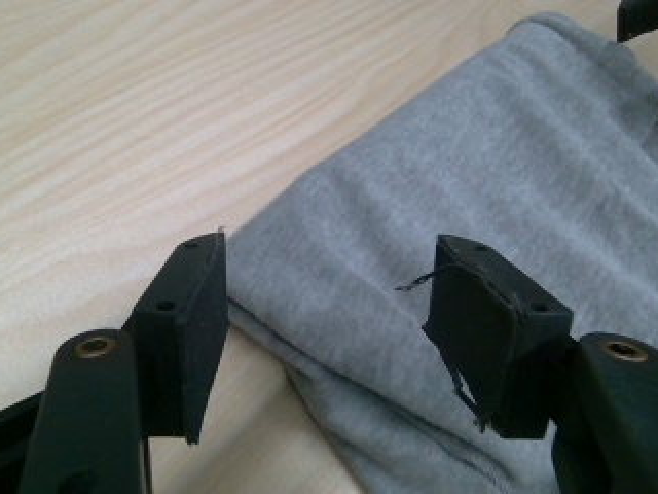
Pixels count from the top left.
<question>If you stretched a string from the surface at (330,140) straight to the grey garment located at (517,186), how long would it be in cm? Number only.</question>
<answer>7.9</answer>
<question>Distance, the surface at (208,248) to the surface at (325,116) in cm? Number only.</question>
<answer>13.1</answer>
<question>The surface at (332,365) vs the surface at (609,303): is the first one nearer the camera? Yes or no?</question>
<answer>yes</answer>
<question>Next: the surface at (208,248) or the surface at (325,116), which is closer to the camera?</question>
<answer>surface at (208,248)</answer>
<question>What is the depth value of the grey garment located at (517,186) in cm? Number only.</question>
<answer>18.3</answer>
<question>I need to know: is the surface at (330,140) over 10 cm from the camera? Yes or no?</question>
<answer>yes</answer>
<question>Where along the depth axis is the surface at (301,274), counting from the camera in cm? Number only.</question>
<answer>13.9</answer>
<question>What's the camera depth reading for the surface at (482,163) in cm? Number only.</question>
<answer>18.4</answer>
